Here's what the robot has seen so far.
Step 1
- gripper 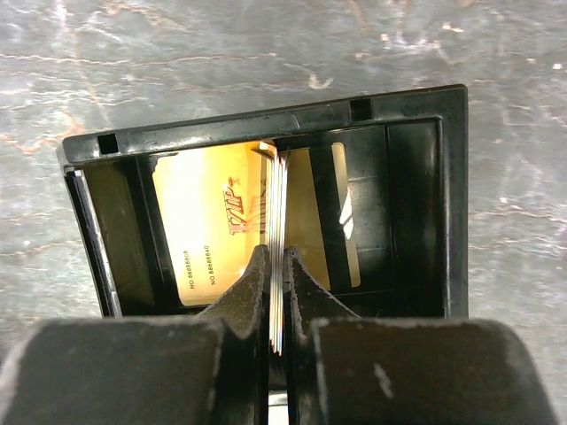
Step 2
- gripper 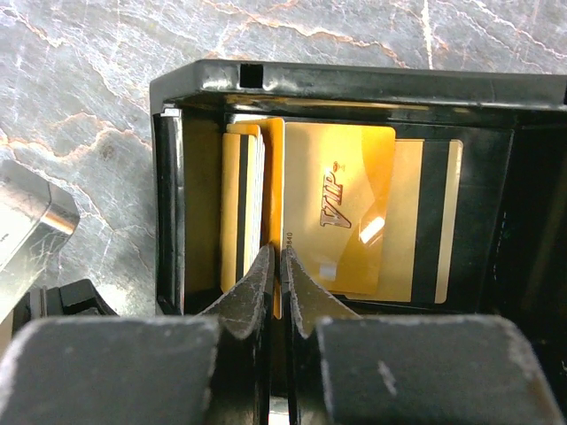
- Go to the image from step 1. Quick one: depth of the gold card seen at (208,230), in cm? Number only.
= 19.0
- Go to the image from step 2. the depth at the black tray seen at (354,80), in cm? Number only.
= 11.5
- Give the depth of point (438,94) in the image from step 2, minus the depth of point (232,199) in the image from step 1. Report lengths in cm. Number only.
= -6.8
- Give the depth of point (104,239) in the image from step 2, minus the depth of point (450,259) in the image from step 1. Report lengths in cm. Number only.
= 4.4
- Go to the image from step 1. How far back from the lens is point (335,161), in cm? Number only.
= 18.5
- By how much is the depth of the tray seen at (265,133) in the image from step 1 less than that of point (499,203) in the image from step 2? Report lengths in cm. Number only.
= 2.6
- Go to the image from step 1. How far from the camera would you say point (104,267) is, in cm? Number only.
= 16.9
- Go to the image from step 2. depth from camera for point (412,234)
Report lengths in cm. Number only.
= 18.4
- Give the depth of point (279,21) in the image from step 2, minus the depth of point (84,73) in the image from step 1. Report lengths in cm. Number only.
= -2.6
